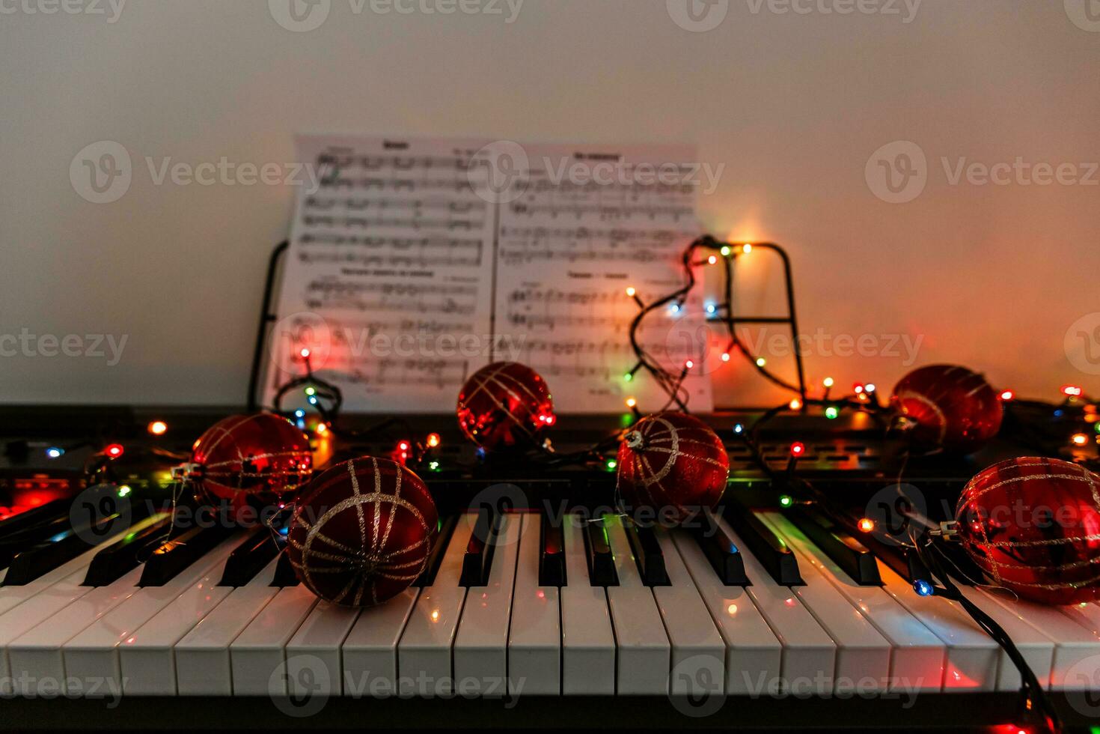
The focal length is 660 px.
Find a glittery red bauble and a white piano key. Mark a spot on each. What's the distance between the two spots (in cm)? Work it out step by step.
Glittery red bauble: at (362, 532), depth ≈ 29.6 cm
White piano key: at (435, 623), depth ≈ 29.8 cm
Offset in the image plane ≈ 5.3 cm
Depth offset = 29.8 - 29.6 = 0.2 cm
Total distance = sqrt(offset in the image plane^2 + depth offset^2) = sqrt(5.3^2 + 0.2^2) = 5.3 cm
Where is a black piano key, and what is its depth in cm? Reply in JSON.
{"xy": [180, 553], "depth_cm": 33.9}
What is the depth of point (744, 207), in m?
0.562
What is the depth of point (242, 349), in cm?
57.4
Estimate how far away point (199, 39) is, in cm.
55.0
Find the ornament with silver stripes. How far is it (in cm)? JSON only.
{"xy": [947, 408], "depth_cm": 41.3}
